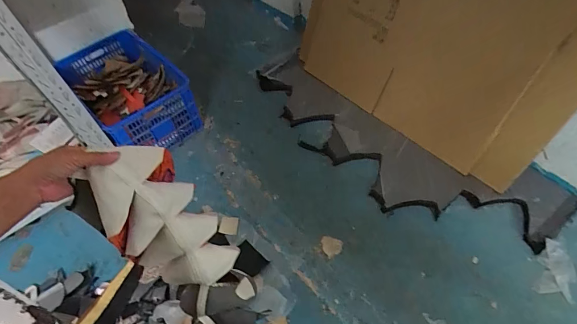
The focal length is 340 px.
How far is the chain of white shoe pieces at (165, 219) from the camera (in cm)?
56.2
